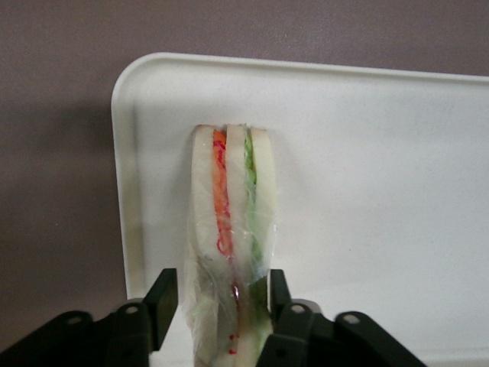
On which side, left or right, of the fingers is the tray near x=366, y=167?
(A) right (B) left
(A) right
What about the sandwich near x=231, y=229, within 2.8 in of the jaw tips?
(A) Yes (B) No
(A) Yes
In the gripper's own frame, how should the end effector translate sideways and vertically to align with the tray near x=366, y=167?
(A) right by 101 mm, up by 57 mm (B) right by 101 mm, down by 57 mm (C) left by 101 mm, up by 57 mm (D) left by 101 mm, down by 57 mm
(A) right by 101 mm, up by 57 mm
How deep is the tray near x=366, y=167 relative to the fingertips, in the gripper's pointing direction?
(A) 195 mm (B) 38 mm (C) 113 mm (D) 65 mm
(D) 65 mm
